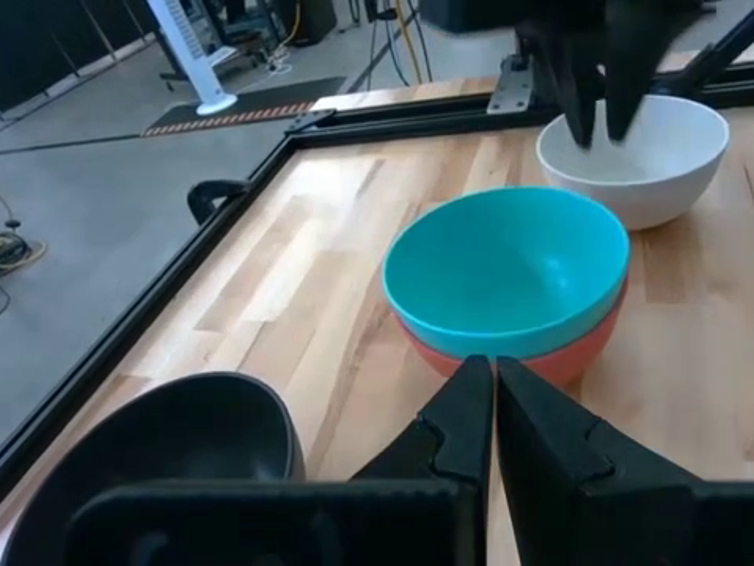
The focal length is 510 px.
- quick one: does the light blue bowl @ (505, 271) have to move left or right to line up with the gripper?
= left
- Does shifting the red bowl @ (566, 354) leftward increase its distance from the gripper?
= No
